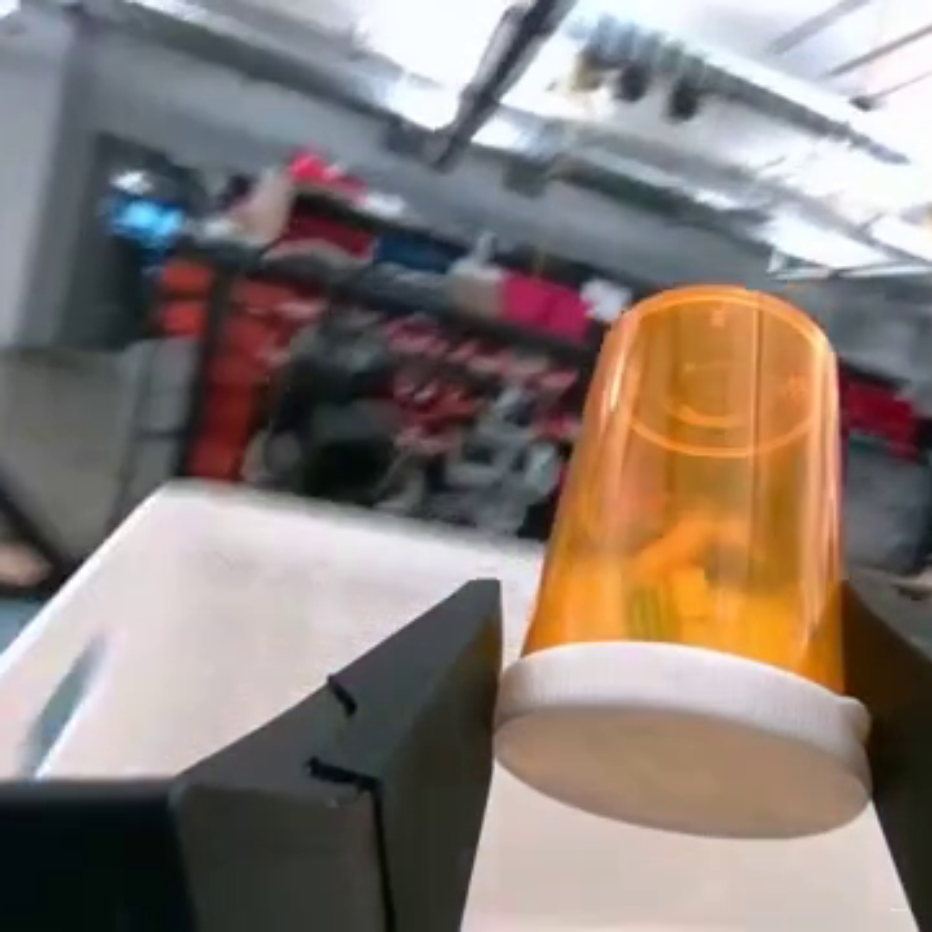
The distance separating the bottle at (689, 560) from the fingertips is 2 cm.
